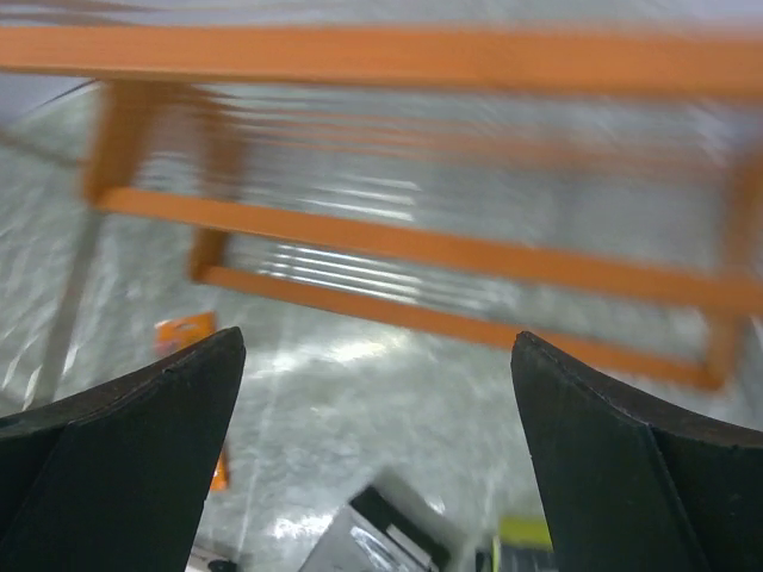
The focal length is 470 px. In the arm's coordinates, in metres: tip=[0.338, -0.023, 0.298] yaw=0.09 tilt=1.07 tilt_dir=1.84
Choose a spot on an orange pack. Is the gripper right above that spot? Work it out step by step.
Orange pack: pixel (175, 334)
Going straight down, the gripper lands at: (487, 354)
Error right in the image ≈ -0.338 m
Error up in the image ≈ 0.022 m
Image right, in the arm's axes = (cos(yaw), sin(yaw)) = (cos(0.09), sin(0.09)) = (0.996, 0.090)
Image up, in the arm's axes = (-sin(yaw), cos(yaw)) = (-0.090, 0.996)
Move = error right × image right + error up × image up = -0.338 × (0.996, 0.090) + 0.022 × (-0.090, 0.996) = (-0.339, -0.009) m
Goal = tip + move = (0.338, -0.023) + (-0.339, -0.009) = (-0.001, -0.032) m
Distance to move = √((-0.339)² + (-0.009)²) = 0.339 m
Lined up (within 0.02 m)? 0.339 ≥ 0.02, so no
